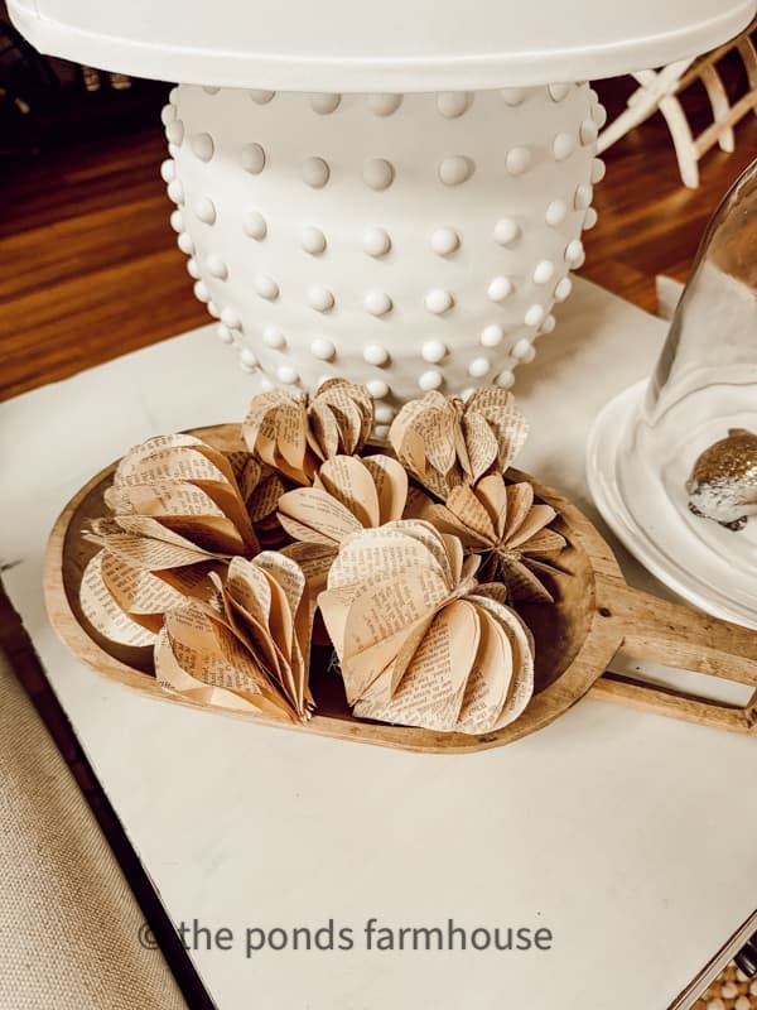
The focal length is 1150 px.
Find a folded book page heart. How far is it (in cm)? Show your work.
Pixel: (424, 631)
Edge pixels: (343, 546), (507, 722)
Span in pixels = √((507 - 343)² + (722 - 546)²) = 241 px
Physical span ≈ 10.0 cm
Depth = focal length · physical span / span in pixels = 1150 · 10.0 / 241 = 47.7 cm
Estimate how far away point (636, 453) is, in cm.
67.2
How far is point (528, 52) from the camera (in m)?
0.398
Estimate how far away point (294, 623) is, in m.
0.488
